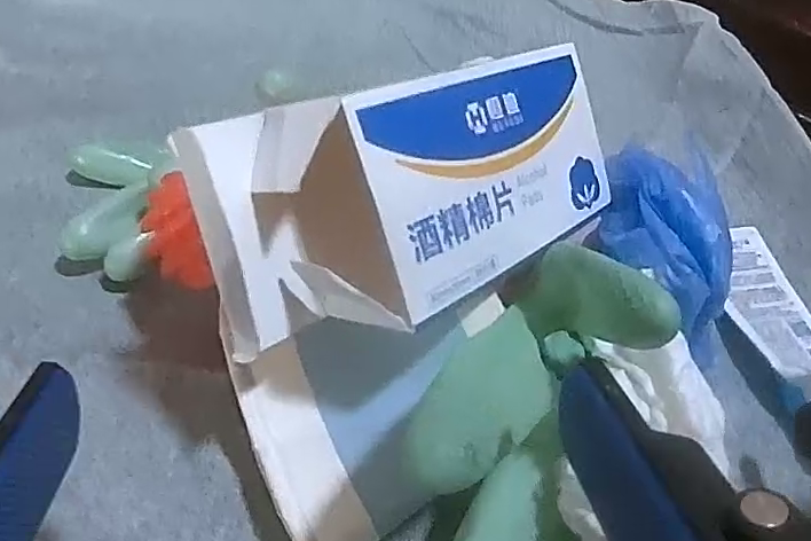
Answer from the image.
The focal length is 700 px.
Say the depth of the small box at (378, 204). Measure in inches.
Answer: roughly 6.0 inches
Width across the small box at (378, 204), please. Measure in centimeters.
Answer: roughly 5.3 centimeters
